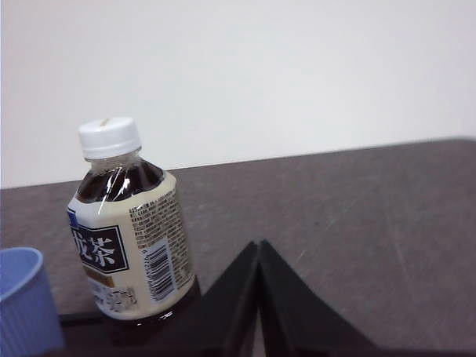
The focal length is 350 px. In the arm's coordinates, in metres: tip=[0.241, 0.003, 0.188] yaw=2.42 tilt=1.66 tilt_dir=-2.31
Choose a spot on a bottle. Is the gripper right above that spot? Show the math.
Bottle: at (124, 211)
Spot straight below the gripper: below the picture
Offset right in the picture ≈ -0.084 m
Offset up in the picture ≈ 0.088 m
Picture right, in the arm's axes = (cos(yaw), sin(yaw)) = (cos(2.42), sin(2.42)) = (-0.751, 0.661)
Picture up, in the arm's axes = (-sin(yaw), cos(yaw)) = (-0.661, -0.751)
Move = offset right × picture right + offset up × picture up = -0.084 × (-0.751, 0.661) + 0.088 × (-0.661, -0.751) = (0.005, -0.122) m
New position = tip + move = (0.241, 0.003) + (0.005, -0.122) = (0.246, -0.119) m
Distance to move = √(0.005² + (-0.122)²) = 0.122 m
Lined up (within 0.02 m)? 0.122 ≥ 0.02, so no
